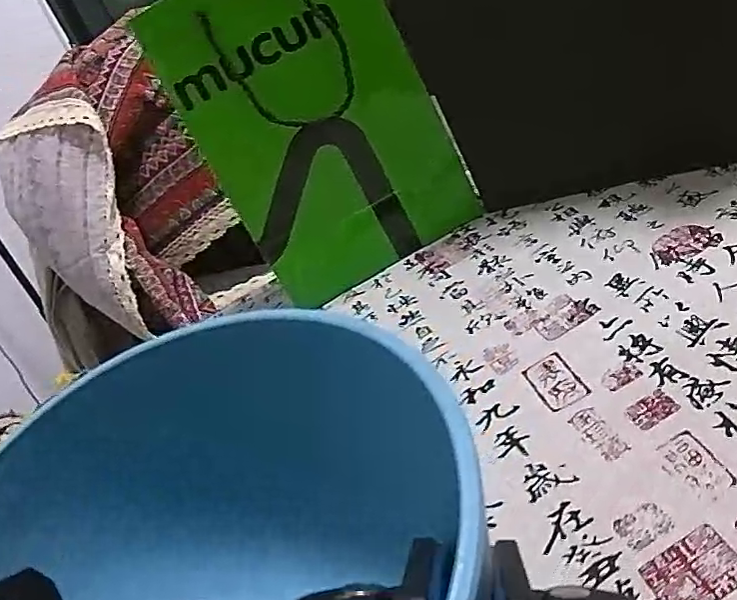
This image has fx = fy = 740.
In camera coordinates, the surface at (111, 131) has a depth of 999 millimetres.
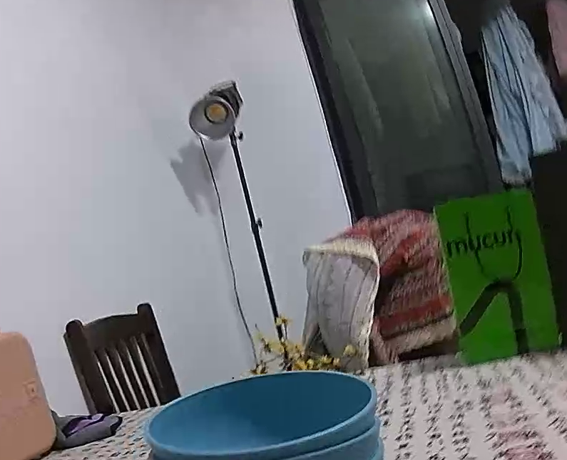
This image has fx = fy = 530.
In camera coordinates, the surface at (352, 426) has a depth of 269 millimetres.
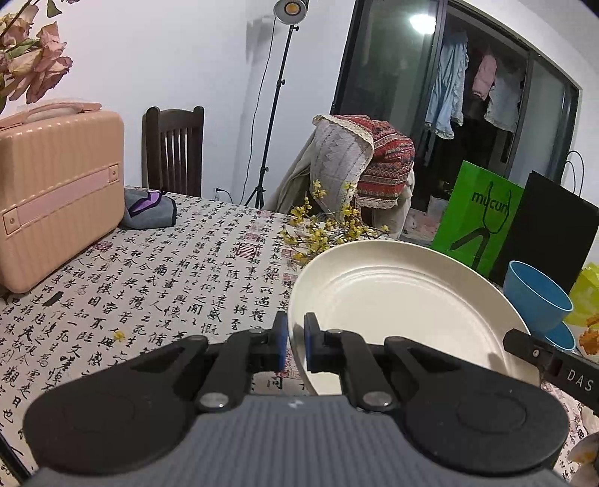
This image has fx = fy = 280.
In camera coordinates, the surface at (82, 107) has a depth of 306 millimetres.
